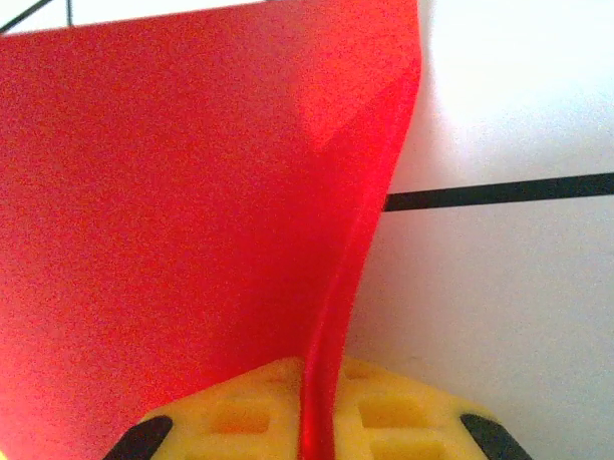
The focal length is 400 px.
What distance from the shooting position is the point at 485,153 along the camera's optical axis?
80 millimetres

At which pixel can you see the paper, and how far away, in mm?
(185,205), 105 mm

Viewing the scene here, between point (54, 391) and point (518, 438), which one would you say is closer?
point (518, 438)

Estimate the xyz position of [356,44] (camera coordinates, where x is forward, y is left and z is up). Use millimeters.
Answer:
(90, -11, 43)

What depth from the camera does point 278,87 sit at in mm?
96

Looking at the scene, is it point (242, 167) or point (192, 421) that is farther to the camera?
point (242, 167)

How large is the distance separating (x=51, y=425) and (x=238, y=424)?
91 millimetres

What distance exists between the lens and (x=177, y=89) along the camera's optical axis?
103 millimetres

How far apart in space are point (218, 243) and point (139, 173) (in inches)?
1.16

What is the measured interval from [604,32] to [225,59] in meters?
0.08

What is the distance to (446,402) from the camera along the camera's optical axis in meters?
0.07

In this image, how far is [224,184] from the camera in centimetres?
10.2

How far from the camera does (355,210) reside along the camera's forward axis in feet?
0.31

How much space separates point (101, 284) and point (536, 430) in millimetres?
113

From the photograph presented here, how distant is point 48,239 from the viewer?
118mm

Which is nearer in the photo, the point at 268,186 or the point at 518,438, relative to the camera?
the point at 518,438

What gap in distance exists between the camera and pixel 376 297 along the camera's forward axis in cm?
9.3

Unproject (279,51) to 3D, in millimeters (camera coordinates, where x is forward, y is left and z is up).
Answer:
(95, 7, 43)
